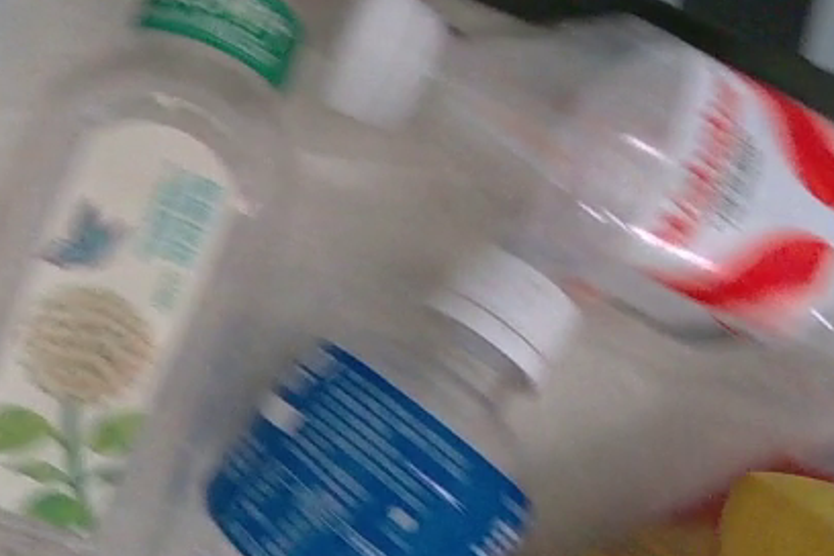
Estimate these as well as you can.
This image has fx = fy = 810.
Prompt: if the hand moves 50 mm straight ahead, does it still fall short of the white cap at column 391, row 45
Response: Yes

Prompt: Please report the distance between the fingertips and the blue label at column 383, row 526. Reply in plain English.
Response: The blue label at column 383, row 526 is 69 mm away.

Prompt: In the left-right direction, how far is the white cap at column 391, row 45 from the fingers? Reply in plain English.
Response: Something like 18 mm right.

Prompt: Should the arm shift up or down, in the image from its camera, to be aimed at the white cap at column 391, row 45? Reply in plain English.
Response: It's up.

